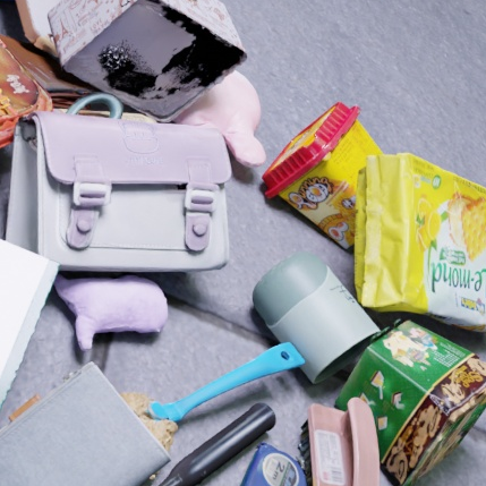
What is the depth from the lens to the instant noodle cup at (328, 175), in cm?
114.7
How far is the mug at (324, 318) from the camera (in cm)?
101.6
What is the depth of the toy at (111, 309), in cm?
94.2
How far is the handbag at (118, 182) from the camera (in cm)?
96.3
